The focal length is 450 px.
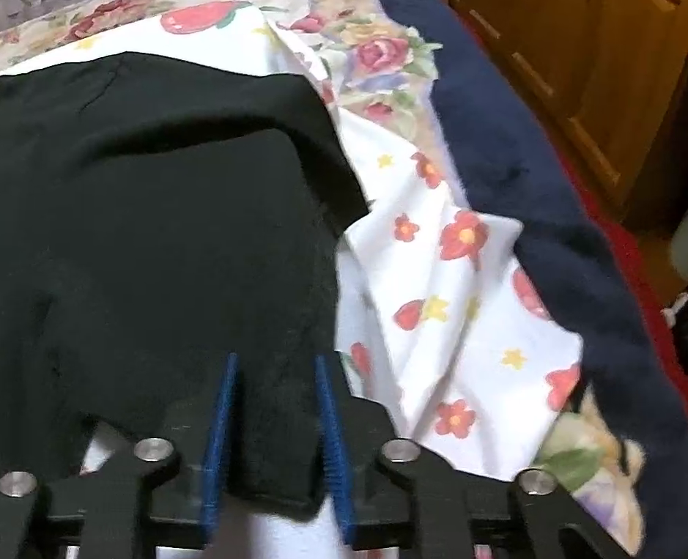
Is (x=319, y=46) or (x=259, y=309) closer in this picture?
(x=259, y=309)

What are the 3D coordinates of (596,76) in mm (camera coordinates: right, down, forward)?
(672, -498, 966)

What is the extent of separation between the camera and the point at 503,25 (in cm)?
134.0

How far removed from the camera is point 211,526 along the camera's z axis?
2.60 inches

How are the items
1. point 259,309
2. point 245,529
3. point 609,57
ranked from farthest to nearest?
point 609,57
point 259,309
point 245,529

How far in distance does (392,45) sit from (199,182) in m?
0.651

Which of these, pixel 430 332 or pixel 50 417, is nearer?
pixel 50 417

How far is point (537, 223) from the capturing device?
42.7cm

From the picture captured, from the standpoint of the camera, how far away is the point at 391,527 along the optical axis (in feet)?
0.227

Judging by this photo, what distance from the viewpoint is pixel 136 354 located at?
0.427 feet

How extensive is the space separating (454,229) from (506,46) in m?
1.336

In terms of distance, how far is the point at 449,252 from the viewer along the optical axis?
1.222 ft

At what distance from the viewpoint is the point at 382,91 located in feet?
2.049

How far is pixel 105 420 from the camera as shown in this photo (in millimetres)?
119

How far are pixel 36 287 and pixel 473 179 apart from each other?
1.455 ft

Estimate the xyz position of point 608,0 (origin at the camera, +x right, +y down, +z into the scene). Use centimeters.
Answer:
(65.6, -62.6, 79.3)

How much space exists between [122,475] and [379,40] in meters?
0.793

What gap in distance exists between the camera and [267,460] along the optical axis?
109 mm

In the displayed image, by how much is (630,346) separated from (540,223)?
0.154 meters

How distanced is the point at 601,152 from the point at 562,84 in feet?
0.797

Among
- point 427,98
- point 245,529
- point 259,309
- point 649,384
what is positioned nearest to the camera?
point 245,529

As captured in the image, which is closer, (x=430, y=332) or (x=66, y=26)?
(x=430, y=332)

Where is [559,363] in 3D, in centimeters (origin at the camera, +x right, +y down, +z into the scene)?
(17.8, 6.9, 34.2)
